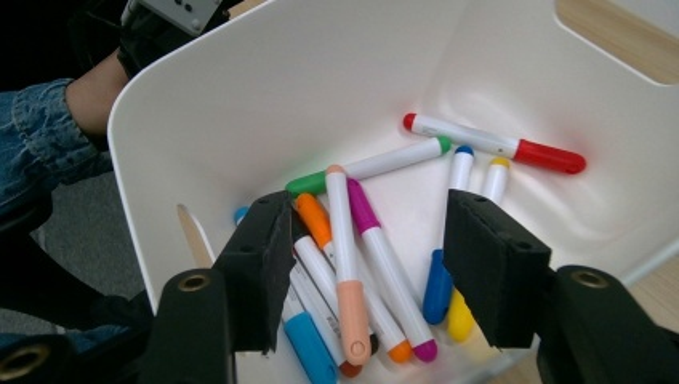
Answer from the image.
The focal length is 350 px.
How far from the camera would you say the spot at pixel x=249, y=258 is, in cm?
Approximately 7.2 centimetres.
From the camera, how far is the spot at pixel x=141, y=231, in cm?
Approximately 12.6 centimetres.
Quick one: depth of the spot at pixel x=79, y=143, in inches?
Approximately 11.7 inches.
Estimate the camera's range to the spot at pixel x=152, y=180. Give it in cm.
Approximately 15.9 centimetres.
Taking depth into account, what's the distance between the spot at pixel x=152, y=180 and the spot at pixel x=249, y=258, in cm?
Approximately 11.1 centimetres.
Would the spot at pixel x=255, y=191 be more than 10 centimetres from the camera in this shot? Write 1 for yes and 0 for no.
1
